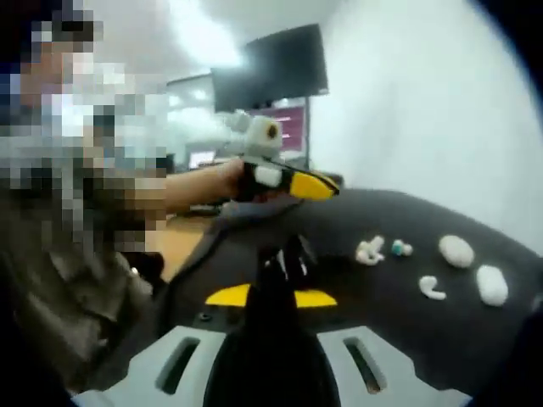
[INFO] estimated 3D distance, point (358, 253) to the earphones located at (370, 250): 1.7 centimetres
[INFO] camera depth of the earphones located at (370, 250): 17.3 centimetres
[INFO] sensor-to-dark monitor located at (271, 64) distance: 63.0 centimetres
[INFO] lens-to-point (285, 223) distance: 29.4 centimetres
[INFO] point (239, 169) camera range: 25.7 centimetres
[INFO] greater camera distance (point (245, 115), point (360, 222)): point (360, 222)
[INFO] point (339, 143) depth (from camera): 130.6 centimetres
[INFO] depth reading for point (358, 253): 17.1 centimetres
